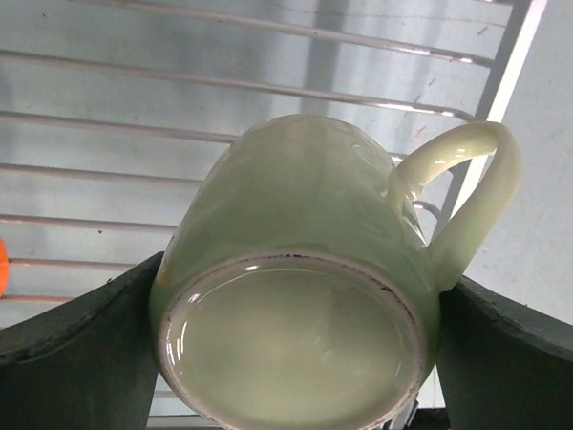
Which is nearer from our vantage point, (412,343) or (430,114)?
(412,343)

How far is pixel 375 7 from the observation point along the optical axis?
0.197 m

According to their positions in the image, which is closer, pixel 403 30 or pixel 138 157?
pixel 403 30

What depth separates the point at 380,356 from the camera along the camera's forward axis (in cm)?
10.2

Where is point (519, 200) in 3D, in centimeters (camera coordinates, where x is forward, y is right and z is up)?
(26.1, 15.3, 1.0)

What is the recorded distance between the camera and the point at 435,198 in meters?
0.252

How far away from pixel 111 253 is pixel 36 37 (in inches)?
4.74

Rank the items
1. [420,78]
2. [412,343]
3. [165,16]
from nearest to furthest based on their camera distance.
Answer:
[412,343] → [165,16] → [420,78]

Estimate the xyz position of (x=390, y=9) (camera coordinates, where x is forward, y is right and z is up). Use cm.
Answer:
(19.8, 5.1, 10.1)

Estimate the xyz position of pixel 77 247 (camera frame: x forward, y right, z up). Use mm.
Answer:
(248, -123, -19)

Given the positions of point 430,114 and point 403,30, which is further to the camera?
point 430,114

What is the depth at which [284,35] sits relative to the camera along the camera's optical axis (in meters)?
0.201

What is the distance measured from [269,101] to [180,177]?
0.065 metres

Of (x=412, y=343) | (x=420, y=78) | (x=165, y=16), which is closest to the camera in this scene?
(x=412, y=343)

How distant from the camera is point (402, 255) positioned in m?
0.097

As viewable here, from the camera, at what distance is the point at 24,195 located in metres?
0.229

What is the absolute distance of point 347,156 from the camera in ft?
0.398

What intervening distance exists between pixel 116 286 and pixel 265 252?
0.046 metres

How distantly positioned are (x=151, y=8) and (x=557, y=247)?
0.297 m

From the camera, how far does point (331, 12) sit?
0.197 m

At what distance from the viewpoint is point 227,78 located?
0.208 m

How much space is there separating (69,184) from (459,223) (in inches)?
8.02

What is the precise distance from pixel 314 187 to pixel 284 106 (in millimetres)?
126
